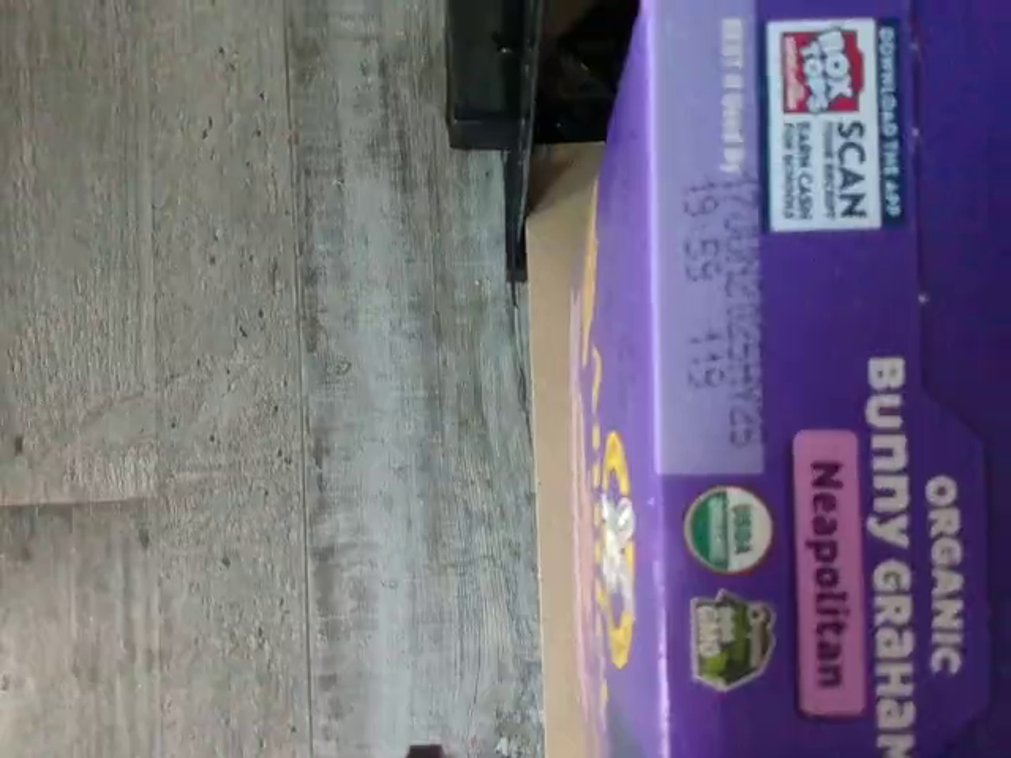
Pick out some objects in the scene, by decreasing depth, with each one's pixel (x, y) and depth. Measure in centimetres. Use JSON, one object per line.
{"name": "brown cardboard box", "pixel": [556, 228], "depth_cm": 31.3}
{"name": "black plastic part", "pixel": [482, 37], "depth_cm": 29.7}
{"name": "purple bunny graham box", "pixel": [790, 348], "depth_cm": 10.9}

